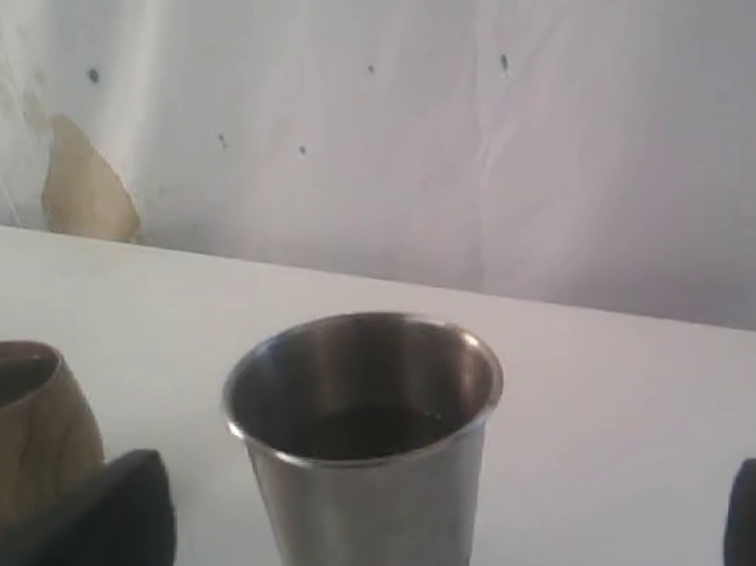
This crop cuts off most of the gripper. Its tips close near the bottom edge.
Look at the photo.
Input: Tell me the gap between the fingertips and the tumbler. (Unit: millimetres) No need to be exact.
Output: 100 millimeters.
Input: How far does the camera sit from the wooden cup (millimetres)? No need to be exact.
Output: 335 millimeters.
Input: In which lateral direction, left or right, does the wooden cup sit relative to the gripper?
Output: Left.
